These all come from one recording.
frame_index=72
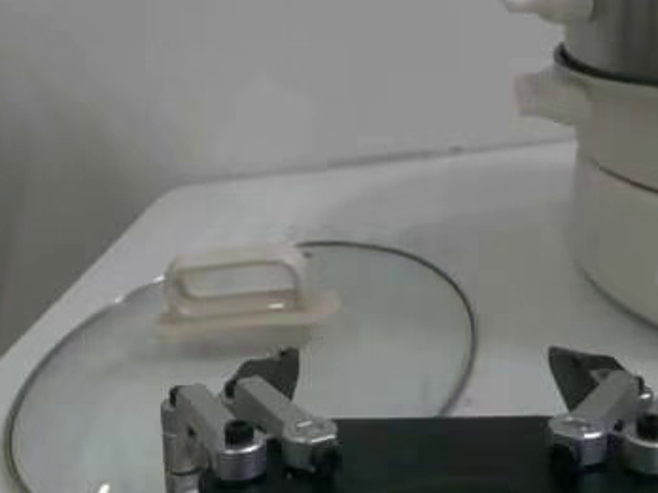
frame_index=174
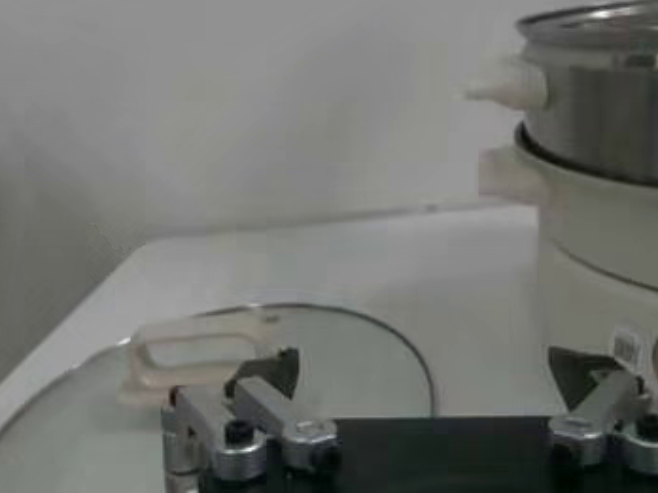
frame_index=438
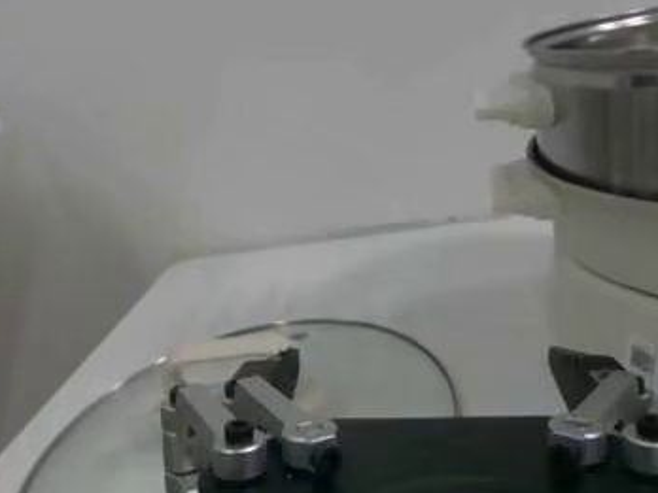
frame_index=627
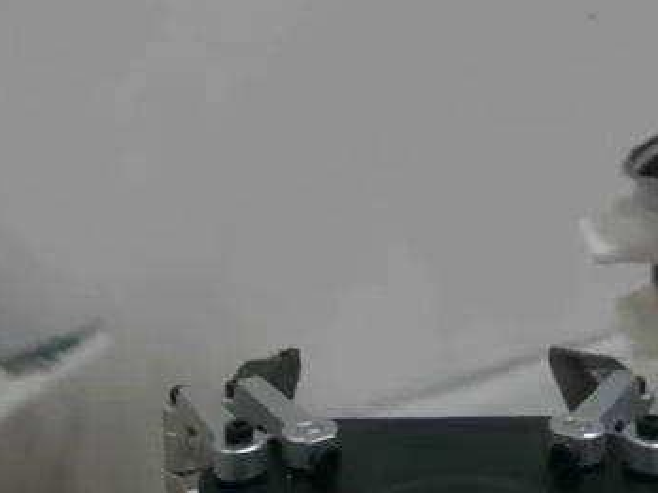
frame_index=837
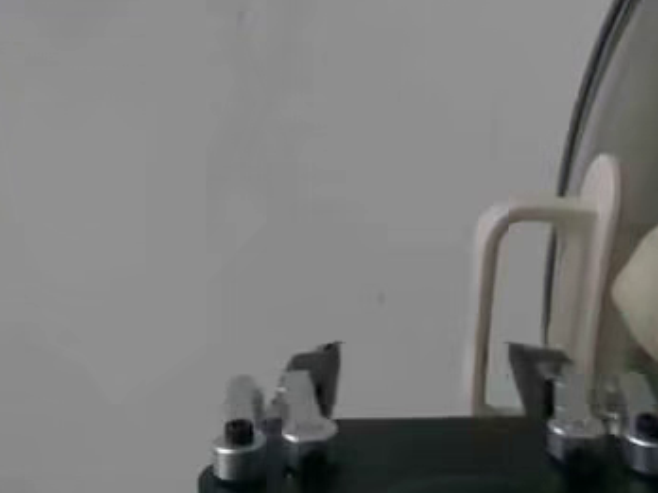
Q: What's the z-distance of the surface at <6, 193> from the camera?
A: 56.8cm
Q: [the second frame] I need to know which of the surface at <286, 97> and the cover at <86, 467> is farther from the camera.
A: the surface at <286, 97>
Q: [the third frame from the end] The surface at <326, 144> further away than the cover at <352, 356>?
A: yep
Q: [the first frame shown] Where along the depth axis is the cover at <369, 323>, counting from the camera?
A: 41.5cm
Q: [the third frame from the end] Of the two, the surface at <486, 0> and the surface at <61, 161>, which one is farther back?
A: the surface at <61, 161>
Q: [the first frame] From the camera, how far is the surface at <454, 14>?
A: 63.2cm
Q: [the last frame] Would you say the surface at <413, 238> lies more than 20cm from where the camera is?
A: yep
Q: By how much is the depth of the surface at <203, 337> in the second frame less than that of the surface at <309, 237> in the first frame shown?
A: 17.3cm
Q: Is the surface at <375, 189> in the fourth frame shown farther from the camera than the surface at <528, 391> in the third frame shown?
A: yep
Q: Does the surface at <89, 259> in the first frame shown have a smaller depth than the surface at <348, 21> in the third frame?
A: nope
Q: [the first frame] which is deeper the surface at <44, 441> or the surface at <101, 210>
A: the surface at <101, 210>
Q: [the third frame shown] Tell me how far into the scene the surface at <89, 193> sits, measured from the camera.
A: 77.3cm
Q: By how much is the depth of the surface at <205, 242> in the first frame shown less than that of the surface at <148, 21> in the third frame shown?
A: 10.2cm
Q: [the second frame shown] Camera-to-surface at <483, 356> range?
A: 43.7cm
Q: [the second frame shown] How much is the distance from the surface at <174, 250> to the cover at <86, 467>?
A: 34.7cm
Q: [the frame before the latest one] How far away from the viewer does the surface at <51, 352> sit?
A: 61.2cm
